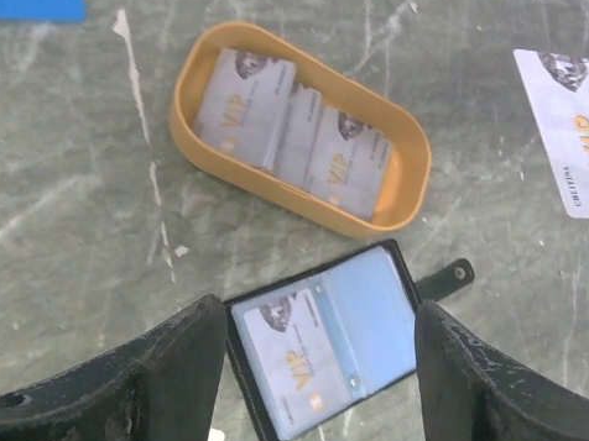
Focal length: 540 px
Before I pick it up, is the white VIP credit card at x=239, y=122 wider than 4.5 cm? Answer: Yes
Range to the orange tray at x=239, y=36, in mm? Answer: 369 mm
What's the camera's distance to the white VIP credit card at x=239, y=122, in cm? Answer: 36.7 cm
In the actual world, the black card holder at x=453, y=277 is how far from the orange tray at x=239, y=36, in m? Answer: 0.252 m
